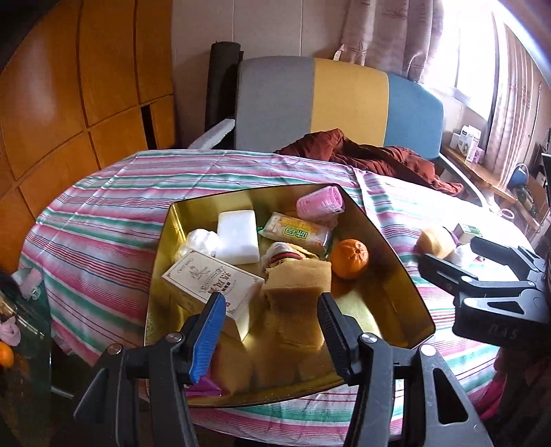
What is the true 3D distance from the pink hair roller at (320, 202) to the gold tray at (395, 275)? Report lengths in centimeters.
14.2 cm.
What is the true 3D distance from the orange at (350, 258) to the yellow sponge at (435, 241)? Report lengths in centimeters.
17.4 cm.
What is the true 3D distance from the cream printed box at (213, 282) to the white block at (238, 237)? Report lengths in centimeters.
10.5 cm.
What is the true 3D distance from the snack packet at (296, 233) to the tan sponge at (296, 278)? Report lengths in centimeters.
13.2 cm.
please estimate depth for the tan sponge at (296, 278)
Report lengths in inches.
6.6 in.
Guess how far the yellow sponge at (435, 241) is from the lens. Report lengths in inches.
10.5 in.
